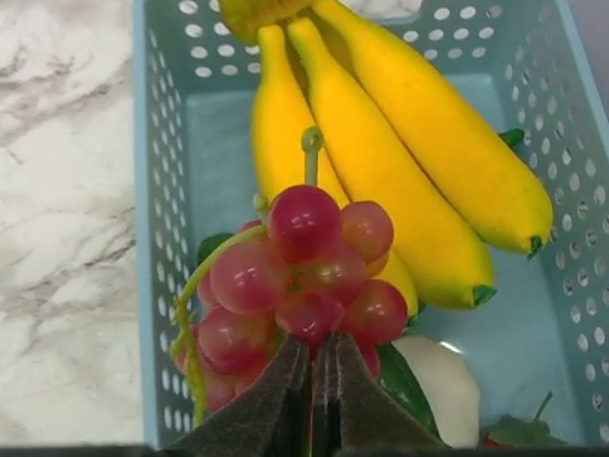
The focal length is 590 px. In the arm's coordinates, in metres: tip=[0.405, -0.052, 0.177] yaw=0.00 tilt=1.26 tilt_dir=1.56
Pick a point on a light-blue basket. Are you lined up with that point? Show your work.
Light-blue basket: pixel (575, 326)
Going straight down, the gripper lands at: (311, 421)
Offset right in the picture ~ 0.134 m
Offset up in the picture ~ 0.045 m
Picture right, in the arm's axes = (cos(yaw), sin(yaw)) = (cos(0.00), sin(0.00)) = (1.000, 0.000)
Picture up, in the arm's axes = (-sin(yaw), cos(yaw)) = (0.000, 1.000)
Move = offset right * picture right + offset up * picture up = 0.134 * (1.000, 0.000) + 0.045 * (0.000, 1.000) = (0.134, 0.045) m
Goal = tip + move = (0.405, -0.052) + (0.134, 0.045) = (0.539, -0.007) m
Length of the move = sqrt(0.134**2 + 0.045**2) = 0.141 m
Lined up (within 0.02 m)? 0.141 >= 0.02, so no
